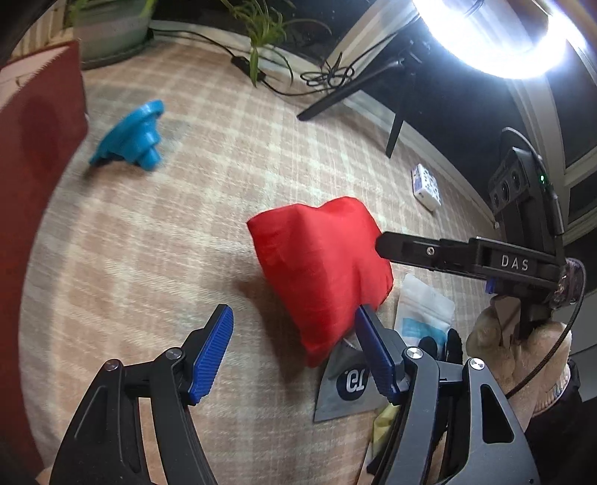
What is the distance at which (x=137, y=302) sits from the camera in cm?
12.1

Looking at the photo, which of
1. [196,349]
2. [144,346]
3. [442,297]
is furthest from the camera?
[442,297]

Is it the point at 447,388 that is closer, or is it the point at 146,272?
the point at 447,388

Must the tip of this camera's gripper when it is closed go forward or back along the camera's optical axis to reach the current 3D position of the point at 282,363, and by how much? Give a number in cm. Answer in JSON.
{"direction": "forward", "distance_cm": 2.2}

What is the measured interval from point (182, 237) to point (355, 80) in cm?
26.8

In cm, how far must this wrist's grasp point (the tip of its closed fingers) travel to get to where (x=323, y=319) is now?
1.9

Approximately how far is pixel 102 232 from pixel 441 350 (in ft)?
1.119

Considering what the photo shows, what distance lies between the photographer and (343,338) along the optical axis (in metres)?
0.158

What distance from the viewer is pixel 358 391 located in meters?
0.166

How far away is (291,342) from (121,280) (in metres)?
0.130

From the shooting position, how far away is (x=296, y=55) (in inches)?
12.27

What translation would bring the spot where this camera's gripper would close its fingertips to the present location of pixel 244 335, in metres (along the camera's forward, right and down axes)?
(0.017, -0.034, 0.026)

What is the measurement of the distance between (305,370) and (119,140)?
21.9 centimetres

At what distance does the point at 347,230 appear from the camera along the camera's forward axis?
15.2 centimetres

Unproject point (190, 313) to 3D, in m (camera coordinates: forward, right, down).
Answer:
(0.136, -0.068, 0.043)

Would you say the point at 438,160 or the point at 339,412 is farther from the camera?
the point at 438,160

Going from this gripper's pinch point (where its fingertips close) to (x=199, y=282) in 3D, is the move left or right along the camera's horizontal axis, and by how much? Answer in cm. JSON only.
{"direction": "left", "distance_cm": 6.4}

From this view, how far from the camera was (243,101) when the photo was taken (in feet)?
0.765

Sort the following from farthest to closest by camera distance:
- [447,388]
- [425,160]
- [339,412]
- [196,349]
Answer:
[425,160], [339,412], [196,349], [447,388]

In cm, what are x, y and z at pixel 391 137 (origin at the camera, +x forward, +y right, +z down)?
(31.4, 15.7, -17.8)

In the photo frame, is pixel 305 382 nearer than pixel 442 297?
Yes

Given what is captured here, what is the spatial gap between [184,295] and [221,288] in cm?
2.7

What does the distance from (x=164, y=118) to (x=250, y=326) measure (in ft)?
0.686

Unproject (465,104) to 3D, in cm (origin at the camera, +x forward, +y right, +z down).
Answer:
(34.0, 39.6, -33.2)

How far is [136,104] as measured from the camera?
164mm

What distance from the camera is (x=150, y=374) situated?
58 millimetres

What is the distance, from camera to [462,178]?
548 millimetres
